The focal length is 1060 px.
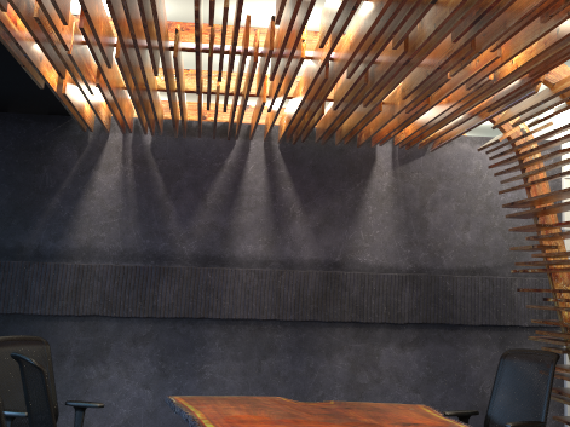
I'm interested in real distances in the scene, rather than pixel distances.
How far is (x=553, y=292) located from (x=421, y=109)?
1.74 meters

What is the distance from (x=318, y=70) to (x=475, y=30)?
1.43 m

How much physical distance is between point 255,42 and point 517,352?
2.92 meters

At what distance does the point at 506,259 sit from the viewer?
414 inches

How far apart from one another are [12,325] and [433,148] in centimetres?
410

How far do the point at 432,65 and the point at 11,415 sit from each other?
335 cm

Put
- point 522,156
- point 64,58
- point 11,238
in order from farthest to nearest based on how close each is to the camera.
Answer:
1. point 11,238
2. point 522,156
3. point 64,58

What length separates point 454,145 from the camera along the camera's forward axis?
1054 cm

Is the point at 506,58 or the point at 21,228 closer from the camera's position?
the point at 506,58

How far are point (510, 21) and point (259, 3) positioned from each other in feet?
9.07

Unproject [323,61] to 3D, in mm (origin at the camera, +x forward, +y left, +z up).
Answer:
(6347, -222, 895)

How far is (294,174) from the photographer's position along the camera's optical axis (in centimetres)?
1040

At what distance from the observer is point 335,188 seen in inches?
410

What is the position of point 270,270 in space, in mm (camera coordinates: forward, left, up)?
(10315, 124, -510)

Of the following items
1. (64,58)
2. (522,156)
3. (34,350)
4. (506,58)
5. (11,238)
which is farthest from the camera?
(11,238)

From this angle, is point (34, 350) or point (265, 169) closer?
point (34, 350)

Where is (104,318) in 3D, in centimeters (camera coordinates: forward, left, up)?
(1020, 159, -90)

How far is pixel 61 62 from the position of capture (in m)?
7.17

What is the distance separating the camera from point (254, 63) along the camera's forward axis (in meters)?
6.59

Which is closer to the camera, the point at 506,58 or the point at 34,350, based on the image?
the point at 506,58

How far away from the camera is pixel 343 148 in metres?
10.5

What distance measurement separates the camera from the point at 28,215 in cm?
1020

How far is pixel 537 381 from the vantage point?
7370 mm
